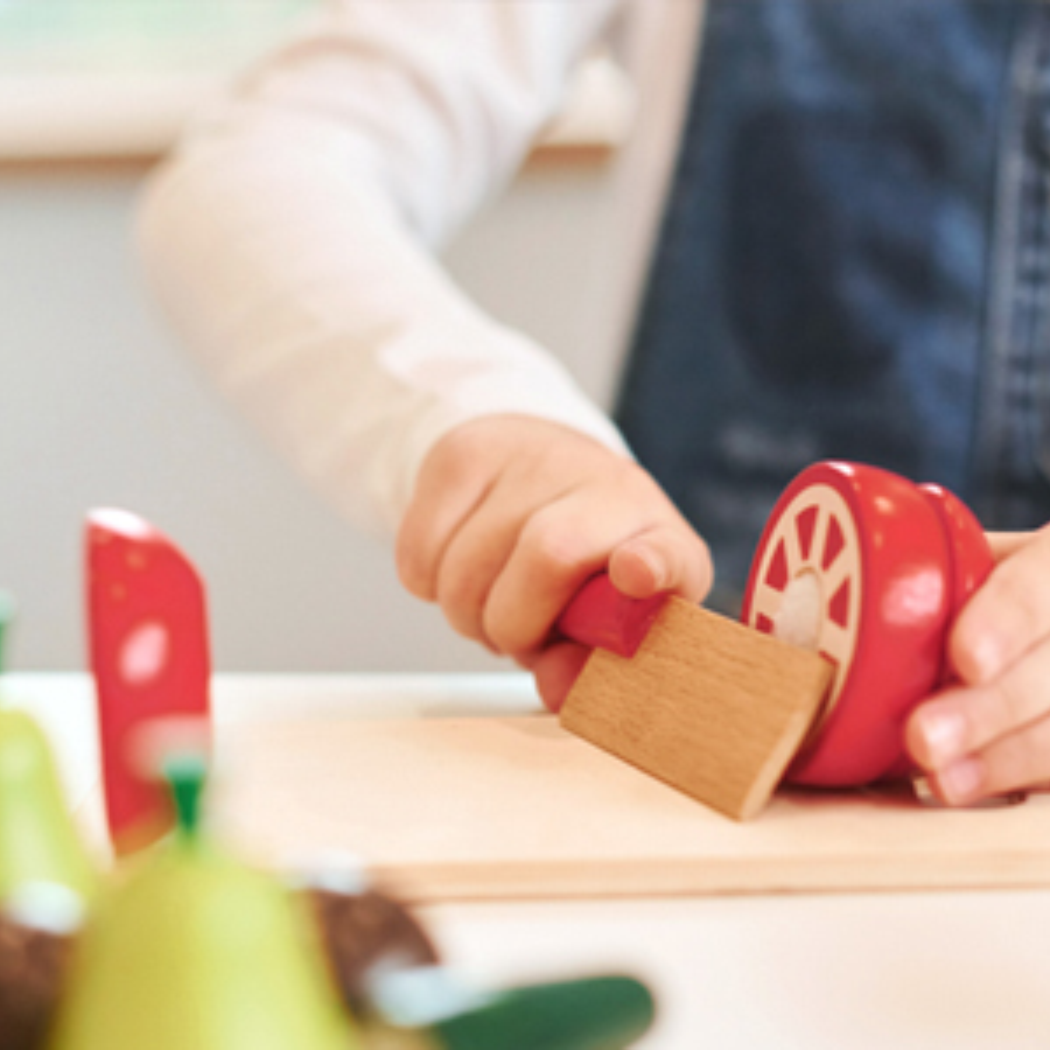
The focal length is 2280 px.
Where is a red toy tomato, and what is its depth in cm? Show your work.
Pixel: (862, 603)
Opposite edges: (852, 782), (873, 467)
Apparent size = √((873 − 852)² + (782 − 467)²) = 316 px
Physical size ≈ 6.2 cm
Depth = focal length × physical size / apparent size = 2280 × 6.2 / 316 = 44.7 cm
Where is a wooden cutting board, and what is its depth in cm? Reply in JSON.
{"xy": [621, 820], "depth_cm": 45.0}
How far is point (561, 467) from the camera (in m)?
0.547
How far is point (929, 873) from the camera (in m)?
0.430
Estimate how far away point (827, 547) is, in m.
0.459
